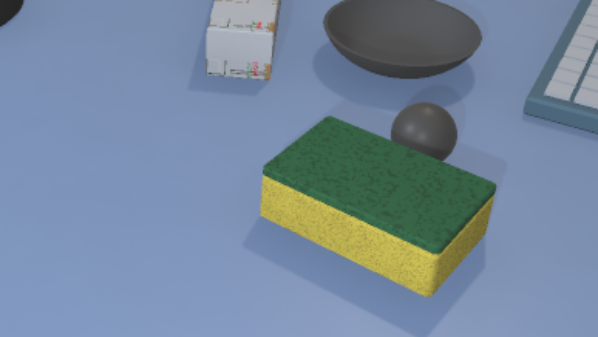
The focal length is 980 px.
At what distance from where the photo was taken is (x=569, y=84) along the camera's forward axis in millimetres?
692

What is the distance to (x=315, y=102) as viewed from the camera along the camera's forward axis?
679mm

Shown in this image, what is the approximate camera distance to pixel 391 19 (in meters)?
0.764

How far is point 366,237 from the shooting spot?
531mm

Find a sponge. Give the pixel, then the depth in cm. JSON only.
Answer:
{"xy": [377, 203], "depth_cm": 53.3}

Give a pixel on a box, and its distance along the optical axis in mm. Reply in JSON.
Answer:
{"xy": [248, 5], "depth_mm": 709}

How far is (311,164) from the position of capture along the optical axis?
557mm

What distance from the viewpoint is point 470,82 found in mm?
717

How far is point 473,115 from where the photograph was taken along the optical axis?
2.235ft

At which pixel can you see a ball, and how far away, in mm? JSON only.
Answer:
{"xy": [425, 130], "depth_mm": 601}

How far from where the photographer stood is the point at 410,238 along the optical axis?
51.5 centimetres
